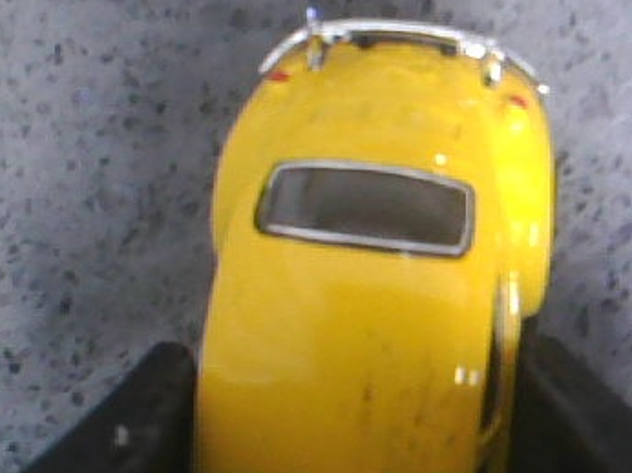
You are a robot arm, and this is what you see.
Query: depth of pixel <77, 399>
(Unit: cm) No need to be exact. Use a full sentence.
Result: The z-distance from the camera to pixel <77, 399> is 15 cm.
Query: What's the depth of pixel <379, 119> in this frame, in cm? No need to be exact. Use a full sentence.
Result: The camera is separated from pixel <379, 119> by 10 cm.
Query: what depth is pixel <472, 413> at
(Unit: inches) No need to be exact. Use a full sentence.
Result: In camera coordinates, pixel <472, 413> has a depth of 4 in.
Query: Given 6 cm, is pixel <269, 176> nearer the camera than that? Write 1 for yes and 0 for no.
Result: 0
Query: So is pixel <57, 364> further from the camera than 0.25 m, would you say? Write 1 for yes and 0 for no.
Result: 0
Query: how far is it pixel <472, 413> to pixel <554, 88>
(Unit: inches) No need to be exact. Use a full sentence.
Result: Pixel <554, 88> lies at a distance from pixel <472, 413> of about 2 in.
